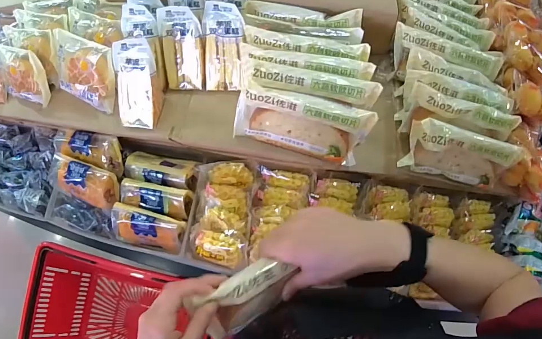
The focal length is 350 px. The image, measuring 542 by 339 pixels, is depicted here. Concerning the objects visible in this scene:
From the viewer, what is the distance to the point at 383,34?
20.83 inches

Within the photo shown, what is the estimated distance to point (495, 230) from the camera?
583mm

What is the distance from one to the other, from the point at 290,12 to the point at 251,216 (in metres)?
0.342

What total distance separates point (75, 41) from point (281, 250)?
1.576 feet

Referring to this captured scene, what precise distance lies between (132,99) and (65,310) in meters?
0.688

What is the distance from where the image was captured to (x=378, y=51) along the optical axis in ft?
1.817

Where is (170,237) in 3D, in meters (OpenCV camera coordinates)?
(-0.180, 0.125, 0.606)

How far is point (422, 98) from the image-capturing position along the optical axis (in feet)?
1.512

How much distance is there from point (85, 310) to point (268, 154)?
798 mm

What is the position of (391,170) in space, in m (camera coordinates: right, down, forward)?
(0.190, 0.002, 0.526)

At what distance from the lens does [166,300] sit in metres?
0.298

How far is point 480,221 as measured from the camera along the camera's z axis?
0.586 meters

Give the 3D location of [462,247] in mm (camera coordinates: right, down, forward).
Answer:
(190, 77, 299)

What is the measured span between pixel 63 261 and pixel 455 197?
3.159ft

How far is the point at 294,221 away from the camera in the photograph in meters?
0.345

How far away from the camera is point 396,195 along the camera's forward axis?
612mm

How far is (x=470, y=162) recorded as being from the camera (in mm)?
470
